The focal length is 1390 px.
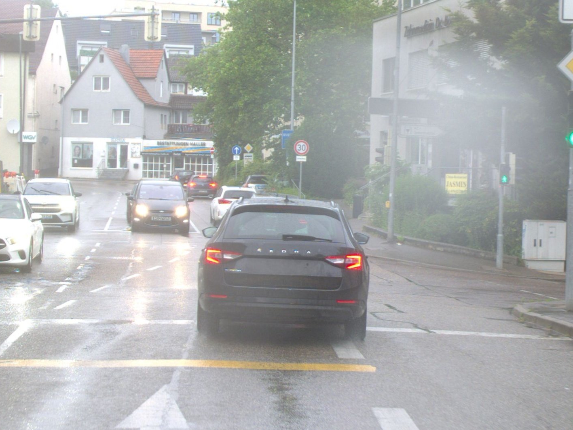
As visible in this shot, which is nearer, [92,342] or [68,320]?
[92,342]

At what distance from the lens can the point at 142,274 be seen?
24.6 meters

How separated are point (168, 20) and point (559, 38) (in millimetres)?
10646

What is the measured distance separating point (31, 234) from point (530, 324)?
10554 mm

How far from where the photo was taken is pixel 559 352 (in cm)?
1453

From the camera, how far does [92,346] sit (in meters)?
13.6

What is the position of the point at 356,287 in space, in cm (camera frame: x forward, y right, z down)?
(1333, 67, 69)

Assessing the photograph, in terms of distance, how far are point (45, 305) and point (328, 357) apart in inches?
245

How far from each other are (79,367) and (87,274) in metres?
12.6

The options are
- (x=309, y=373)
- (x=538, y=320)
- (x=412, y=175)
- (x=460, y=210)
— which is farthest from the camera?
(x=460, y=210)

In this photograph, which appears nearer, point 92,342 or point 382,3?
point 92,342

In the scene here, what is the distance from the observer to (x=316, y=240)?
13.3 m

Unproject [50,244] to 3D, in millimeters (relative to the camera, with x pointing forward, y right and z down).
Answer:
(26931, -4586, 562)

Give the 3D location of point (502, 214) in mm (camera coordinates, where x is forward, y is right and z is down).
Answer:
(40138, 6269, -20)

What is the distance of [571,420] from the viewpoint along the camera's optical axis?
9.83 meters

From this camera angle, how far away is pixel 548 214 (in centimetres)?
3883

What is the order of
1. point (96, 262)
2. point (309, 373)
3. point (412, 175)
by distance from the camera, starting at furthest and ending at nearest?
1. point (412, 175)
2. point (96, 262)
3. point (309, 373)

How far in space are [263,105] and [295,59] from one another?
2.77 m

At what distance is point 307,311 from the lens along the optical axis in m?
13.2

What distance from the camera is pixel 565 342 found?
15.8m

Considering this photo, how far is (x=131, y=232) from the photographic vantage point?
136 feet

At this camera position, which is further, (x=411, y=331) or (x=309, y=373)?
(x=411, y=331)

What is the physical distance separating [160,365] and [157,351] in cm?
93
